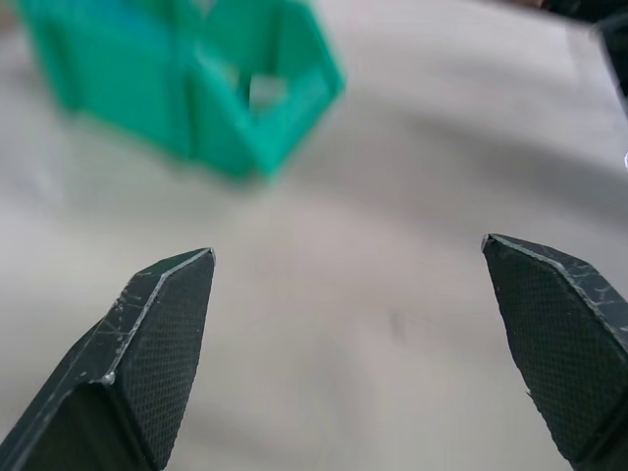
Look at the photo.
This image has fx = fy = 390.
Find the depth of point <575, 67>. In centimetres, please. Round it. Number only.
44
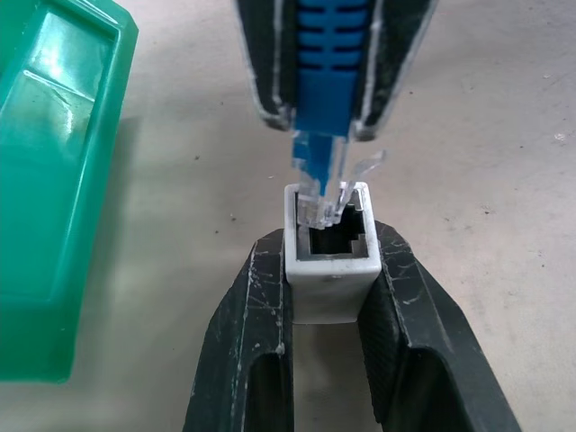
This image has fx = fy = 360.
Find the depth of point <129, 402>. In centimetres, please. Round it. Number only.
9
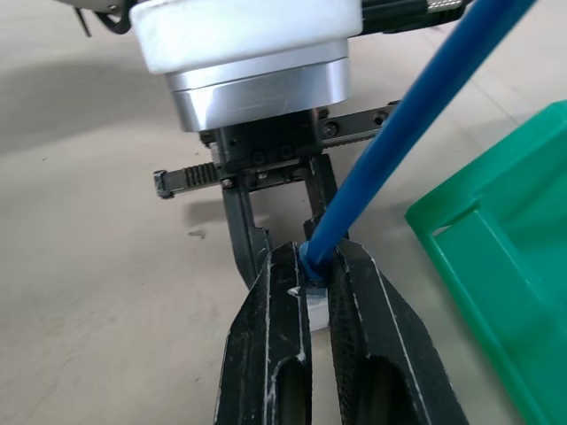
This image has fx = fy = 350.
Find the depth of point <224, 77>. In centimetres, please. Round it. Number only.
9
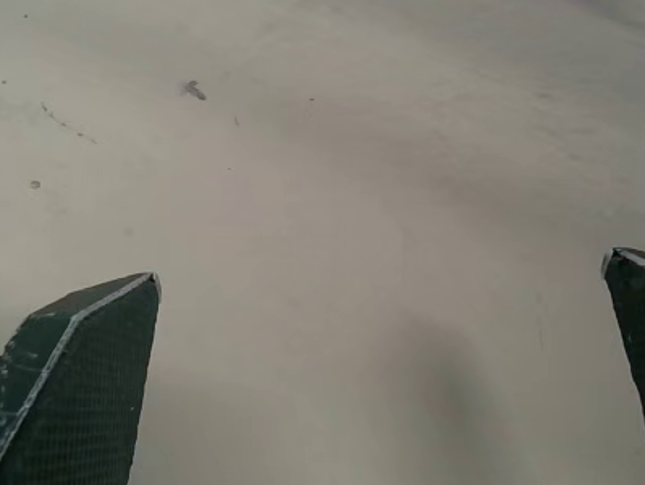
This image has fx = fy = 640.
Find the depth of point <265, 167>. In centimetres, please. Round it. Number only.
16
